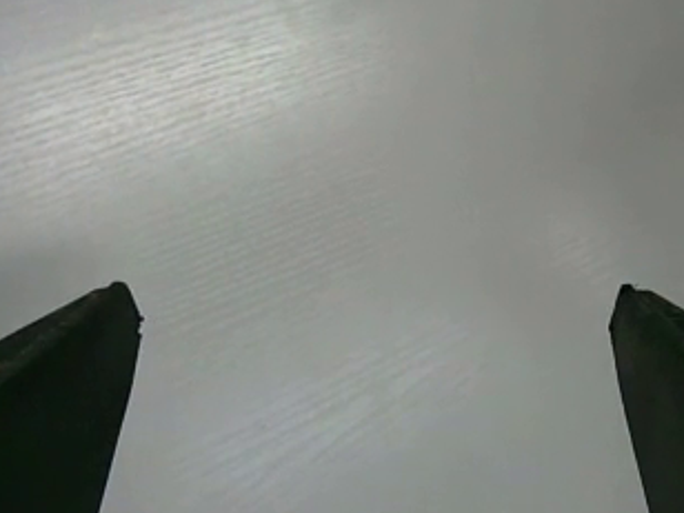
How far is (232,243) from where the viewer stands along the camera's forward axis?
0.333 metres

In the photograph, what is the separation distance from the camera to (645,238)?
44.9cm

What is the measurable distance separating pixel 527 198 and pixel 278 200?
0.129 meters

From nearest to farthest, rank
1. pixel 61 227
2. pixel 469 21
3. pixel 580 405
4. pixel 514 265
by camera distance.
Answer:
pixel 61 227
pixel 469 21
pixel 514 265
pixel 580 405

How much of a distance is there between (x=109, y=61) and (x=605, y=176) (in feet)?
0.820

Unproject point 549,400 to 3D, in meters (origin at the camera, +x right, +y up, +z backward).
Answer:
(0.102, -0.070, -0.424)

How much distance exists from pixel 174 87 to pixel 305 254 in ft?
0.270

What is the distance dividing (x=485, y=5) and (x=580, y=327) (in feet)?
0.543

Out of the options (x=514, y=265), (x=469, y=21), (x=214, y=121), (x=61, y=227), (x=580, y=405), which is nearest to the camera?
(x=61, y=227)

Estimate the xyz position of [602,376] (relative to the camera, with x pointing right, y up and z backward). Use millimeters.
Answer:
(134, -61, -442)

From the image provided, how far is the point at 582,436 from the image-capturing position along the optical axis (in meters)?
0.438

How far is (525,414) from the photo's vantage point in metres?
0.417

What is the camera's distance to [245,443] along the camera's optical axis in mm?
344

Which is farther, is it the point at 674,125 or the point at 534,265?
the point at 674,125

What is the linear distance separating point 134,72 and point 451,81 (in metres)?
0.140

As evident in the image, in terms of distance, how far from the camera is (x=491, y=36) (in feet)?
1.266

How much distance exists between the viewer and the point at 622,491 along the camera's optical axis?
45.8 cm

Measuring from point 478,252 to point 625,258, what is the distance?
0.098m

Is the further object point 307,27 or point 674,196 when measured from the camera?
point 674,196

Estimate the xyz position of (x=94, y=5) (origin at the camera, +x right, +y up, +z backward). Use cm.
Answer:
(-8.4, 8.6, -29.9)

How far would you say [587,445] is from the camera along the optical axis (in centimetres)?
44.1

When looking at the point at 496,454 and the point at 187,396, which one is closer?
the point at 187,396

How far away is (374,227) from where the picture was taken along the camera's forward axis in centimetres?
36.4
